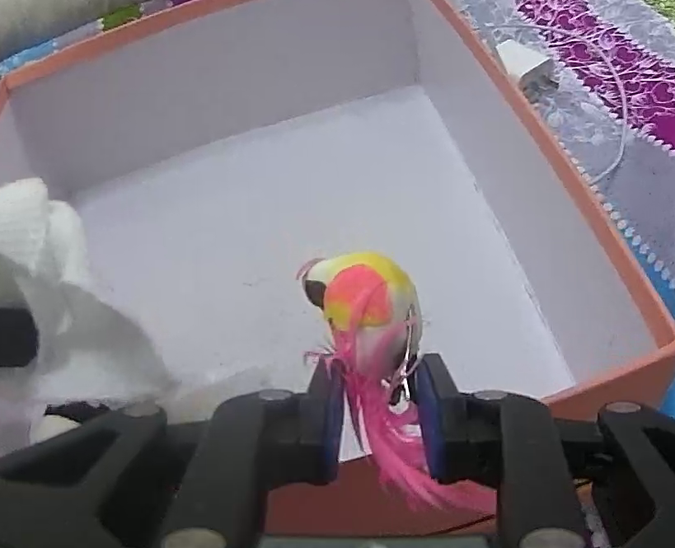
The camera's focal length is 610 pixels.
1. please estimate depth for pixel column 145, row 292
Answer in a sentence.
It's about 38.8 cm away.
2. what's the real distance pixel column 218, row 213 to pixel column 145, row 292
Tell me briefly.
Approximately 7.6 cm.
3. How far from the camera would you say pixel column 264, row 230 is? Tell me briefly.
Around 39.8 cm.
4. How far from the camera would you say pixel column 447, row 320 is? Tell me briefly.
About 32.5 cm from the camera.
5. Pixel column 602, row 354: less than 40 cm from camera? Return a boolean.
true
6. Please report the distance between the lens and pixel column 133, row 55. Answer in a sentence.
I'd say 40.4 cm.
